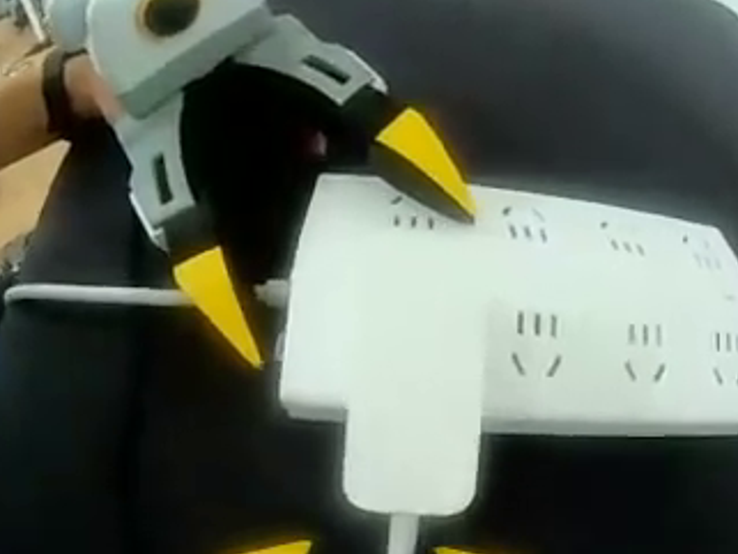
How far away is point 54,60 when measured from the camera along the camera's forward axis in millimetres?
218

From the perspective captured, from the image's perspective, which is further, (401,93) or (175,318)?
(401,93)

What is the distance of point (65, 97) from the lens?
224 millimetres

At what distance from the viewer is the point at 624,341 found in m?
0.16

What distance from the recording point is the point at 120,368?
0.18 meters

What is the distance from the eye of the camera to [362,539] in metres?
0.15

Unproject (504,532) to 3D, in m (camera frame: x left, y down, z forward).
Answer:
(-0.049, 0.091, 0.153)

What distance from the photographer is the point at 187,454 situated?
0.17m

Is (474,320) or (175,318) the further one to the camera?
(175,318)

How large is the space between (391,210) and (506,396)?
8.2 cm

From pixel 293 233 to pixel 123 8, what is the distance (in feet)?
0.41

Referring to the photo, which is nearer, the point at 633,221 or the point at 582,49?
the point at 633,221

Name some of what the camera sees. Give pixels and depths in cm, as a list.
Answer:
- white power strip (578, 336): 15.9 cm
- white plug adapter (405, 375): 10.9 cm

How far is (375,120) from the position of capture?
18.1cm

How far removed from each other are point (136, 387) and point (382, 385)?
0.12m

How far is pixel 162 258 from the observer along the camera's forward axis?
0.21 m

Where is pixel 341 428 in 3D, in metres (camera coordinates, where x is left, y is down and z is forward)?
(0.010, 0.056, 0.173)

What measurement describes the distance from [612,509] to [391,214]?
0.14 meters
